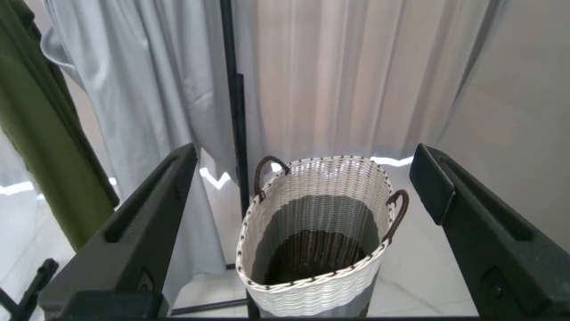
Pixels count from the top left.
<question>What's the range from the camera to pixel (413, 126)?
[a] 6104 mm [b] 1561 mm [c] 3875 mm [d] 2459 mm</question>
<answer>b</answer>
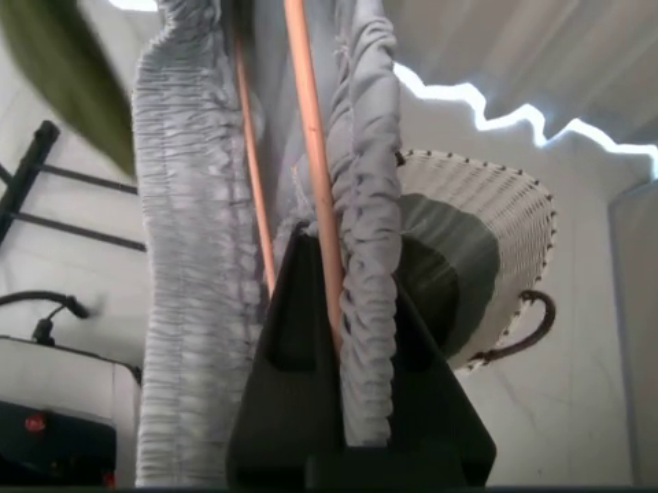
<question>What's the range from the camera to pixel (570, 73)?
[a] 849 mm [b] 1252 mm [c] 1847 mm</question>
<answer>b</answer>
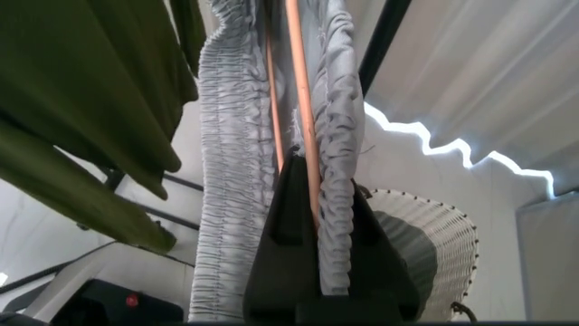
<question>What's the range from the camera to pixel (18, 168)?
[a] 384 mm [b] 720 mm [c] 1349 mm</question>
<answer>a</answer>
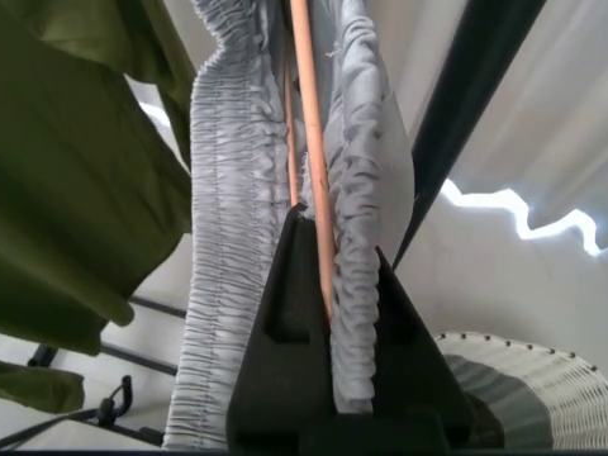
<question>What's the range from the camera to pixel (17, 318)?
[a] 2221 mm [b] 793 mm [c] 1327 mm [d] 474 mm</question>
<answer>d</answer>
